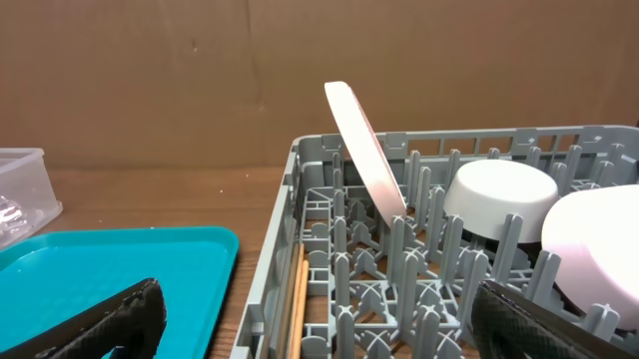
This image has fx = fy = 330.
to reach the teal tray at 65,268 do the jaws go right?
no
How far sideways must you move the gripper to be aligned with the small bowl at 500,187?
Compared with the fingertips, the small bowl at 500,187 sits off to the side by 190 mm to the right.
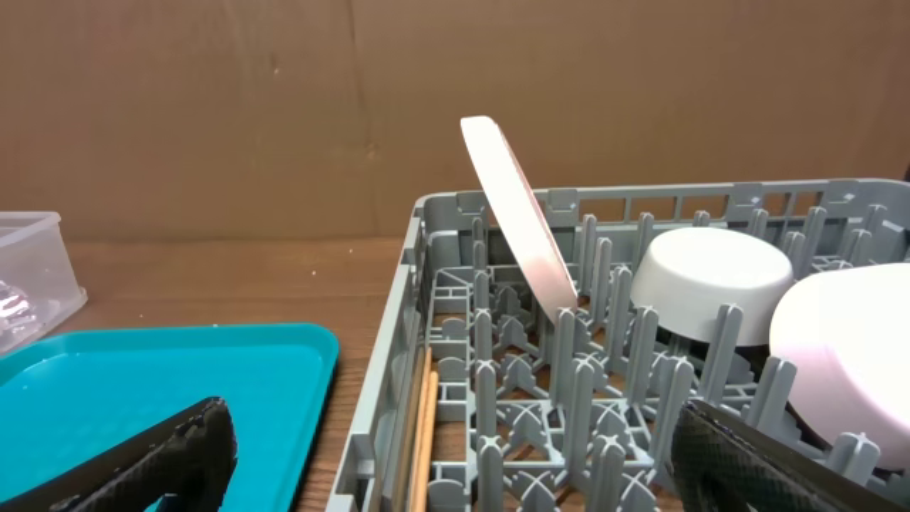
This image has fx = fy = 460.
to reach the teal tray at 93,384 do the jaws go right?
no
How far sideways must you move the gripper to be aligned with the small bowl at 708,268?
Compared with the fingertips, the small bowl at 708,268 sits off to the side by 187 mm to the right.
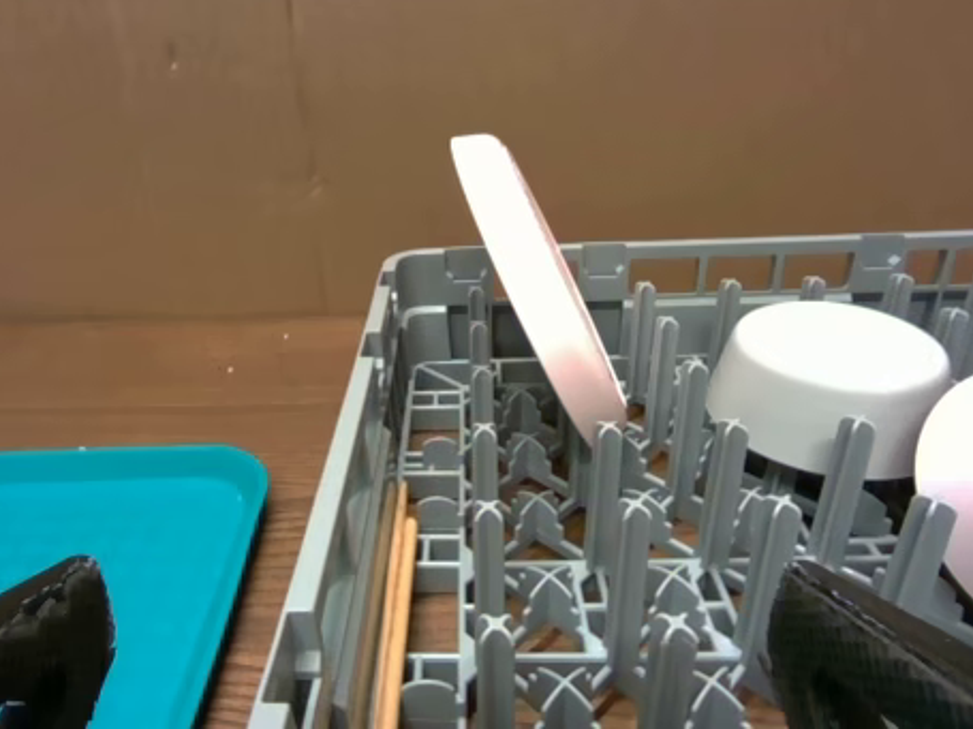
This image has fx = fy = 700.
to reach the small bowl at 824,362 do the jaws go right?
yes
